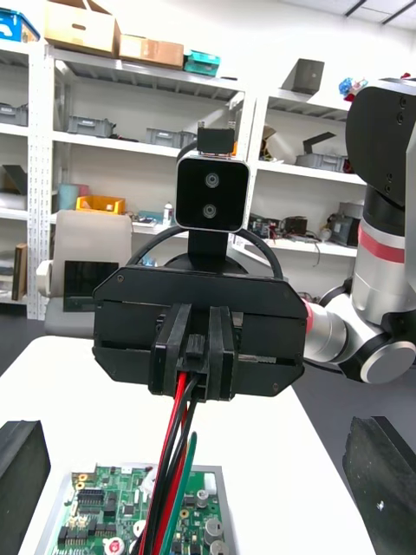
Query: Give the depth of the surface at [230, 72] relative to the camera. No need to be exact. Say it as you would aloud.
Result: two hundred sixty-two centimetres
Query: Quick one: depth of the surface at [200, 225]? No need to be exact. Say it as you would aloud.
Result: twenty-one centimetres
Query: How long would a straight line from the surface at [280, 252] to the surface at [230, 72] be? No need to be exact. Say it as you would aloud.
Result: one hundred fifty-two centimetres
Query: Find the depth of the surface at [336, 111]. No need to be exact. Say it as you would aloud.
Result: two hundred sixty-two centimetres
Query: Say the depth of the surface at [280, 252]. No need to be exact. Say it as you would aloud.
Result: three hundred seven centimetres
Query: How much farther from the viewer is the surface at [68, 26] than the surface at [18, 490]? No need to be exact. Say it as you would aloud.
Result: one hundred eighty-eight centimetres
